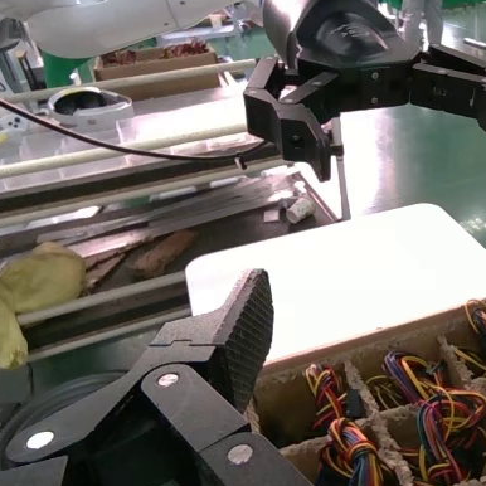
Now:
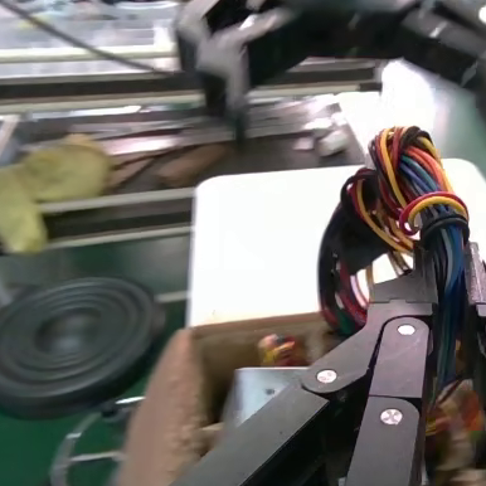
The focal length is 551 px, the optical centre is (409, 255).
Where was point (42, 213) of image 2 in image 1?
[22, 325]
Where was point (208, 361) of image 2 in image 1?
[257, 403]
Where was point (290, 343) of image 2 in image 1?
[327, 370]
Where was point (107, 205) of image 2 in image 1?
[88, 306]
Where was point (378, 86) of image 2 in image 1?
[339, 148]
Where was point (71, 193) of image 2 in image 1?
[49, 299]
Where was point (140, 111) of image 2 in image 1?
[99, 212]
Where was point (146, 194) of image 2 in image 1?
[126, 288]
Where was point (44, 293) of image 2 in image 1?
[44, 399]
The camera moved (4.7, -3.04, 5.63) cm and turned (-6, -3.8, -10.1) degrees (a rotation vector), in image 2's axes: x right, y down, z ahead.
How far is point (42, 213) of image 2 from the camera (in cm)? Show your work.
Match in image 1: (22, 325)
Lens distortion: small
Without the rotation = (22, 325) rotated by (6, 3.8, 10.1) degrees = (74, 203)
Disparity in x = 74 − 42 = 32 px
Pixels from centre = 74 − 409 = -335 px
Depth = (focal length × move right − pixels from centre × move ahead) ÷ disparity = (551 × 4.7 − (-335) × 5.63) ÷ 32 = (2589.7 − (-1886.05)) ÷ 32 = 4475.75 ÷ 32 = 139.9 cm
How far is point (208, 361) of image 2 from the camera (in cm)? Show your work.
Match in image 1: (257, 403)
Lens distortion: small
Without the rotation = (257, 403) rotated by (6, 3.8, 10.1) degrees = (280, 316)
Disparity in x = 280 − 208 = 72 px
Pixels from centre = 280 − 409 = -129 px
Depth = (focal length × move right − pixels from centre × move ahead) ÷ disparity = (551 × 4.7 − (-129) × 5.63) ÷ 72 = (2589.7 − (-726.27)) ÷ 72 = 3315.97 ÷ 72 = 46.1 cm
